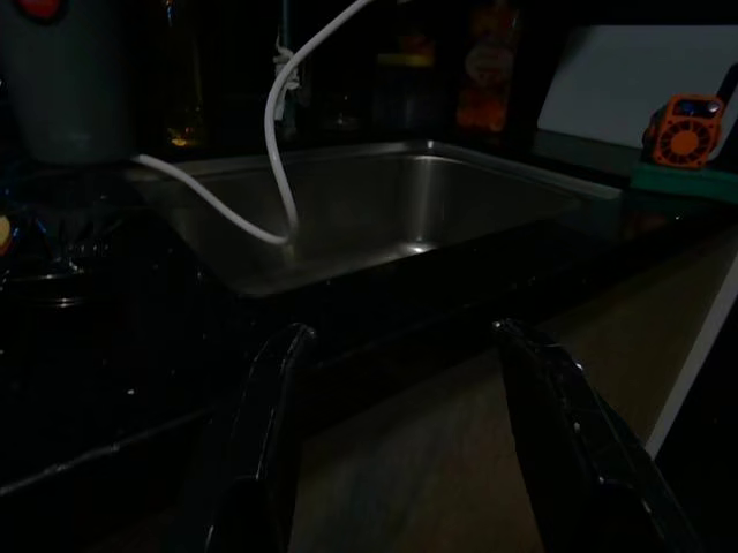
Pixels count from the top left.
**Question:** Find out if the point at x=404, y=146 is farther than 200 centimeters from the camera
Write 1 for yes and 0 for no.
**Answer:** 0

**Question:** The point at x=117, y=17 — depth, in centimetres? Number only.
**Answer:** 48.2

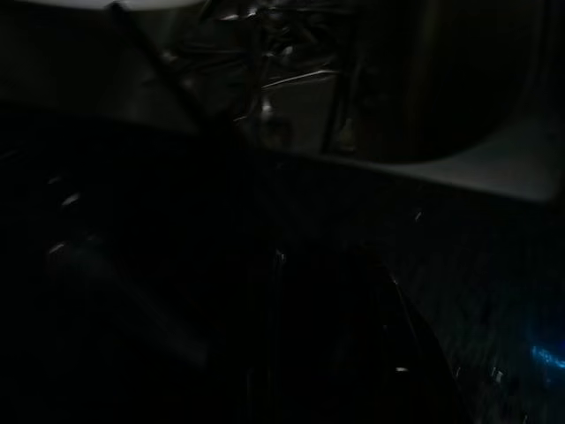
**Question:** Find out if the point at x=508, y=297 is farther than 5.8 centimeters from the camera
Write 1 for yes and 0 for no.
**Answer:** 1

**Question:** The point at x=398, y=261 — depth, in centimetres? Number only.
**Answer:** 13.0

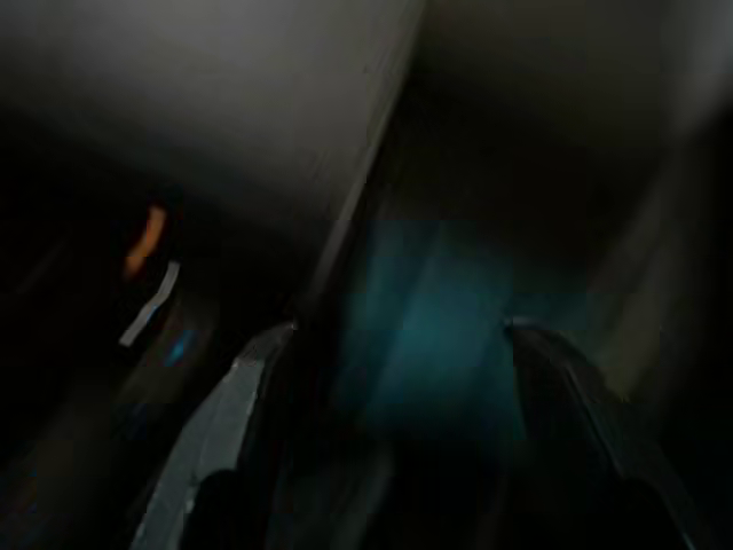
**Question:** Find out if the point at x=158, y=507 is farther than 4 centimeters from the camera
Write 1 for yes and 0 for no.
**Answer:** 1

**Question:** The point at x=180, y=472 — depth, in centimetres? Number only.
**Answer:** 6.7

